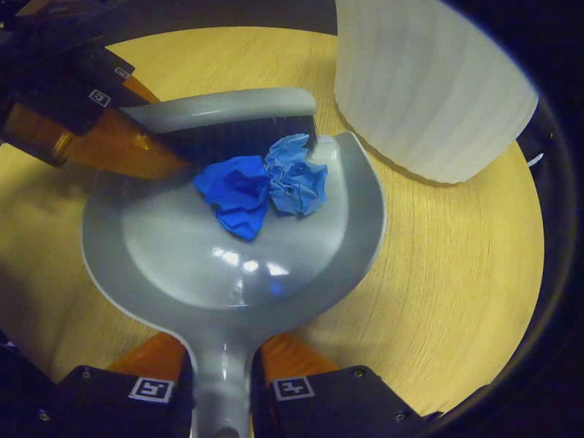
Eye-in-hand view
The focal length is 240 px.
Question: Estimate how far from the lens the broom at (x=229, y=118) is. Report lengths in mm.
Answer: 127 millimeters

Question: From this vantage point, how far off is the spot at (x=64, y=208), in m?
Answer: 0.150 meters

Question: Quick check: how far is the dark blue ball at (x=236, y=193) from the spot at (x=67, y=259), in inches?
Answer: 6.8 inches

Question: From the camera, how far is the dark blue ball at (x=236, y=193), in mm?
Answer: 154 millimeters

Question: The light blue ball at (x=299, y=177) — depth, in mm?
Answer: 165 millimeters

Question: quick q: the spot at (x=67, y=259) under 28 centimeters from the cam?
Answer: yes

